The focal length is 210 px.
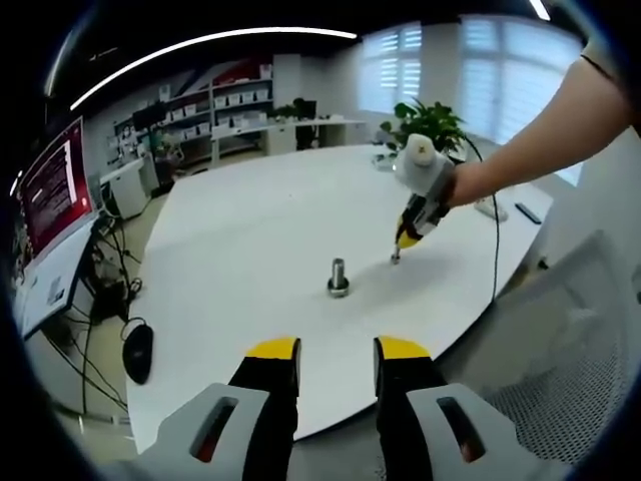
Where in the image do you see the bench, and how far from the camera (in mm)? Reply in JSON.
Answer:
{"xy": [250, 241], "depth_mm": 460}

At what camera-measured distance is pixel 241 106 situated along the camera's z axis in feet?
11.96

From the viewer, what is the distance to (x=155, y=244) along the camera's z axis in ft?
1.46

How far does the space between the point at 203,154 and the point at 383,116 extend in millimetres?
3705

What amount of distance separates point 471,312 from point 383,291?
0.561 feet

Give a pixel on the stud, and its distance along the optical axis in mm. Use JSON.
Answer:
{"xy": [339, 278], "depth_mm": 328}

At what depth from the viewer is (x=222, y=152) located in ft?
12.71

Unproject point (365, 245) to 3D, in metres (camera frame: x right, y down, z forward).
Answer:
(0.067, 0.000, 0.456)

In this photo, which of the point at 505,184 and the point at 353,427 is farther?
the point at 505,184

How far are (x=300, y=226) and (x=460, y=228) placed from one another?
433mm

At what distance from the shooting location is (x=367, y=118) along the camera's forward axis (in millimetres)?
3366

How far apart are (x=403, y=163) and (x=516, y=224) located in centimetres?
65.1

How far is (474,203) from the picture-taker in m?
0.62

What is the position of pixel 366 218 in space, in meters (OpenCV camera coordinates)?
(0.082, -0.068, 0.543)

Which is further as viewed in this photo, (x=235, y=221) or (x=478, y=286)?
(x=235, y=221)

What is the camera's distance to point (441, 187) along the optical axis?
260mm

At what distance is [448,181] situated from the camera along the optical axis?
259 mm

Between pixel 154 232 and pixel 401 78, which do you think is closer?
pixel 154 232

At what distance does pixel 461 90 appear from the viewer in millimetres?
1733
